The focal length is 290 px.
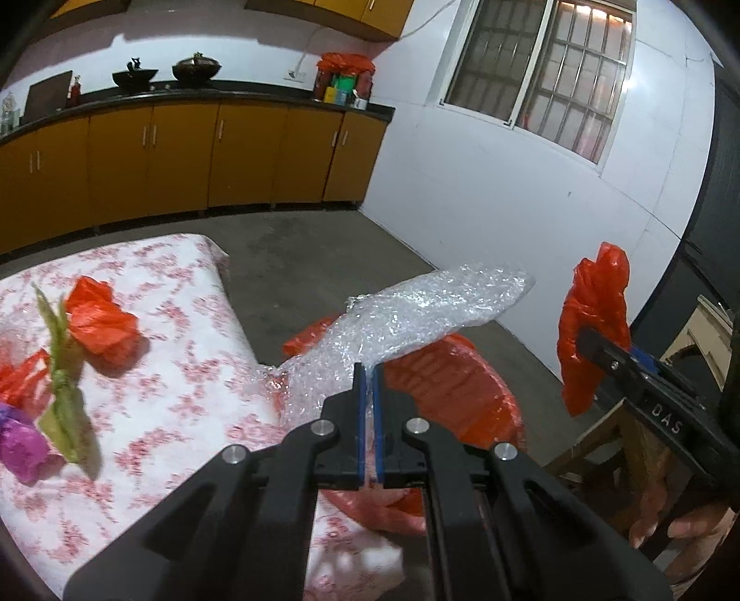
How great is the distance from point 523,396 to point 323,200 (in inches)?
68.31

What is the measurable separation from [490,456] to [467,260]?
5.251 ft

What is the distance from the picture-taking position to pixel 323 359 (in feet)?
0.419

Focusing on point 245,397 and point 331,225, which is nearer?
point 245,397

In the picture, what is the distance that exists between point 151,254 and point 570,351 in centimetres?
51.8

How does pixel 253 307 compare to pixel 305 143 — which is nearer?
pixel 253 307

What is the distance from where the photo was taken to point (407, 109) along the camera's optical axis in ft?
5.282

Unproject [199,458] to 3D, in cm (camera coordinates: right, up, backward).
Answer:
(-13.5, -12.5, -17.2)

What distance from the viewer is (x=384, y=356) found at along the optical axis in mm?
117

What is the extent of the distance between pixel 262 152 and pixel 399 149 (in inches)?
35.78

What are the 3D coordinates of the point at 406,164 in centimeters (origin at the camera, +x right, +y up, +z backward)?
(25.7, 91.7, -173.2)

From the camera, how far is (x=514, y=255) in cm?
131.8

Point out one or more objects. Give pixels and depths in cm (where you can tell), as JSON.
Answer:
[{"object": "floral-cloth table", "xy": [162, 393], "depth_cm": 20.2}, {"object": "purple bag", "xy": [19, 444]}, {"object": "red-lined trash bin", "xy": [463, 384], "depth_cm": 38.4}, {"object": "red bag", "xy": [100, 319]}, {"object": "green wrapper", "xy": [63, 393]}]

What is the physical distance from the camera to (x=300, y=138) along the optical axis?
1.502 m

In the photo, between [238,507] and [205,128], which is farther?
[205,128]

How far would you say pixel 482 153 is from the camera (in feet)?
4.320

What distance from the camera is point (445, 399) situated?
405 millimetres

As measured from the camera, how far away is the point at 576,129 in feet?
3.302
